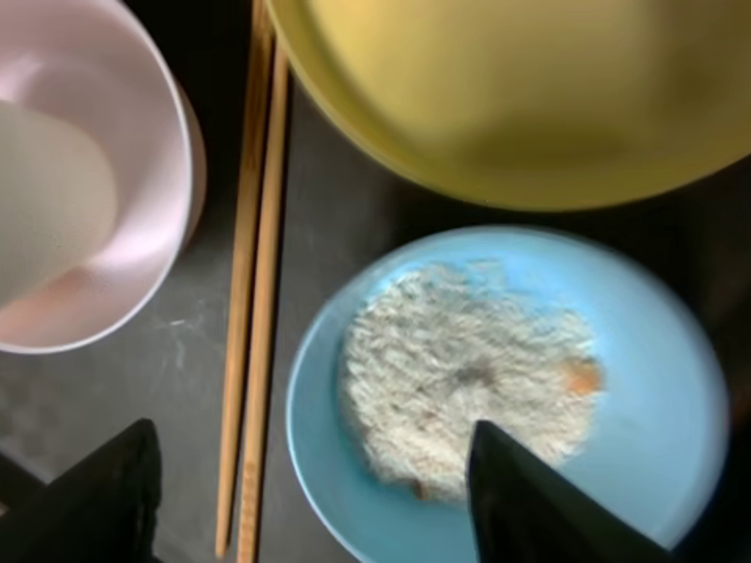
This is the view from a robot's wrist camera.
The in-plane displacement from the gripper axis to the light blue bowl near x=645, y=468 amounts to 10.5 centimeters right and 4.8 centimeters down.
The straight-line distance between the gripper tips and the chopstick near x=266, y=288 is 10.7 centimeters.
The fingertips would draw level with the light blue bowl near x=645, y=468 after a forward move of 4.7 centimeters.
